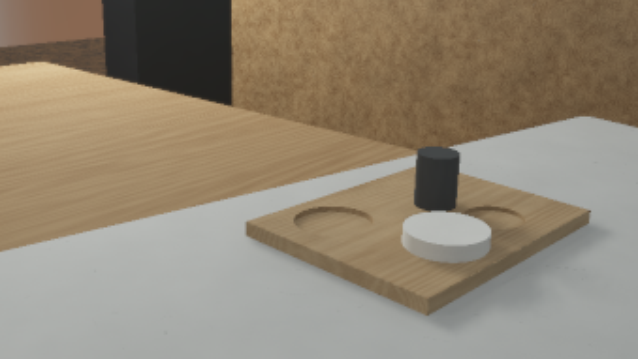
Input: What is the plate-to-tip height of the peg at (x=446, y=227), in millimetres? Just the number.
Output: 11
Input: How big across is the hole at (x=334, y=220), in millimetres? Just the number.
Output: 52
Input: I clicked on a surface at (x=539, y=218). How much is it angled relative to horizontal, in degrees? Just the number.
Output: 0
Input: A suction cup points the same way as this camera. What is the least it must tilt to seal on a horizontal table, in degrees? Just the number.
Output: 71
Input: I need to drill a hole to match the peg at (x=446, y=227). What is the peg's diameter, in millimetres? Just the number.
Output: 53
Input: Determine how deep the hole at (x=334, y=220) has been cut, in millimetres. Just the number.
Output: 4
